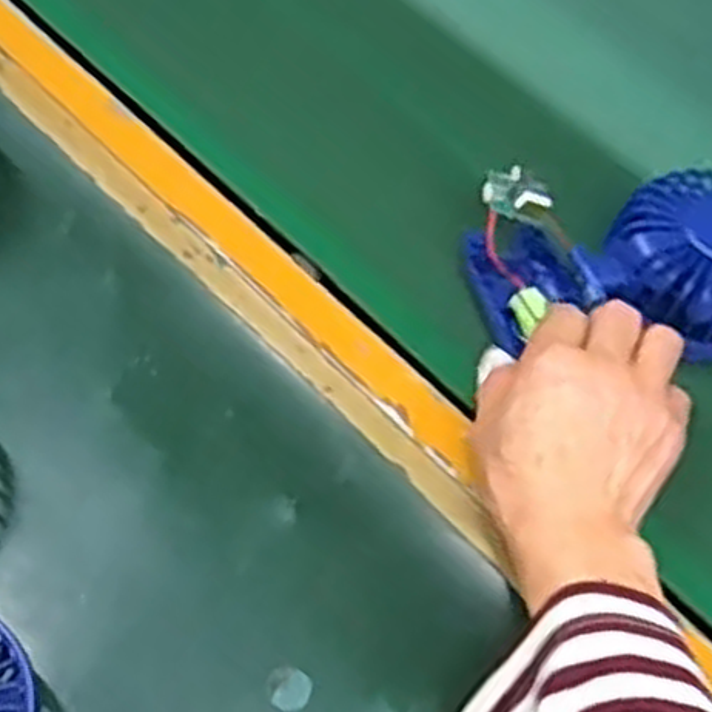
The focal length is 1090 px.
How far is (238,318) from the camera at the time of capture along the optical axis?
0.49 m

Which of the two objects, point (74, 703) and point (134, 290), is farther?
point (134, 290)

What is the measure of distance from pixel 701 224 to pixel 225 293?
214mm

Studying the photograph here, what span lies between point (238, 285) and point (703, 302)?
0.672 ft

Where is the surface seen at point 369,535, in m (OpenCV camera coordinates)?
(0.004, 0.074, 0.445)

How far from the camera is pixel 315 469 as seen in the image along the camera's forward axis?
460 millimetres

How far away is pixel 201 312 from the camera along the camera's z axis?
1.614 ft

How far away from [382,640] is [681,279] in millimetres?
208

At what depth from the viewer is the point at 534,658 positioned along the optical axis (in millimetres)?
374

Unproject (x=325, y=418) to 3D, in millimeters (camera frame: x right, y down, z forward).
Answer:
(-14, 28, 471)

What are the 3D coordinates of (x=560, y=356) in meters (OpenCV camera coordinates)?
(0.078, 0.001, 0.436)

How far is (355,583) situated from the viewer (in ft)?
1.42

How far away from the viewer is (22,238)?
516 mm

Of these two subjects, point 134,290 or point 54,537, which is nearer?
point 54,537

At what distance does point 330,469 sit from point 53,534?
0.392 ft

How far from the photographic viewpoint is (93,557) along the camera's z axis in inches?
16.94

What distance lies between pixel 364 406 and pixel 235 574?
0.10 meters

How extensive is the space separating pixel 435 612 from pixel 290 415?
0.10 metres

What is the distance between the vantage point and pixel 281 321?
49.4 cm

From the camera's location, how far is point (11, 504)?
45.8cm
